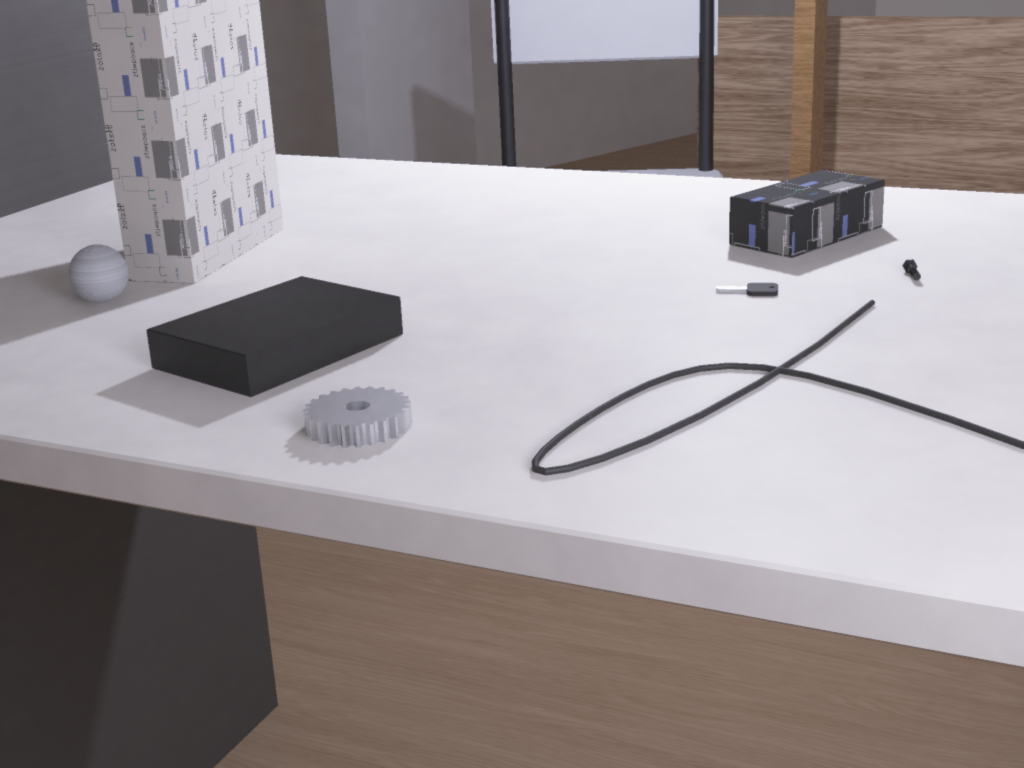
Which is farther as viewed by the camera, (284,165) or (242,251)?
(284,165)

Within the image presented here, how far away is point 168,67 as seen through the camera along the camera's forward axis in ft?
3.310

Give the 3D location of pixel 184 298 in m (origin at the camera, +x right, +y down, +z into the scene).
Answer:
(-0.244, -0.064, 1.031)

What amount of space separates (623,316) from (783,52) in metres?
2.059

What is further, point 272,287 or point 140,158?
point 140,158

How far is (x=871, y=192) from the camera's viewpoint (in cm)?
110.7

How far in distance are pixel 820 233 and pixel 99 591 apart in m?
0.869

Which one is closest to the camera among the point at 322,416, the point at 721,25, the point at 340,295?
the point at 322,416

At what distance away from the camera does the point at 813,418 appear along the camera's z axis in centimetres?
76.4

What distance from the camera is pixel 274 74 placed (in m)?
4.112

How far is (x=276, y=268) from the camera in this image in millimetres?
1096

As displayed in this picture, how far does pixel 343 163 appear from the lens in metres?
1.463

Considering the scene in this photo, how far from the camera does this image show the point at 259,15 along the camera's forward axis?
3.754 feet

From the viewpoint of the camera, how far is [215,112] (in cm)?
108.1

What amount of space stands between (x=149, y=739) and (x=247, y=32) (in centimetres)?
86.6

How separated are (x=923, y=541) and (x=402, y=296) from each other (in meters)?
0.487

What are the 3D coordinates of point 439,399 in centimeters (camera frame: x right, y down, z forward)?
(-4.3, 0.9, 81.6)

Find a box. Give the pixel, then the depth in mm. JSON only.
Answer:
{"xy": [806, 213], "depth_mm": 1055}
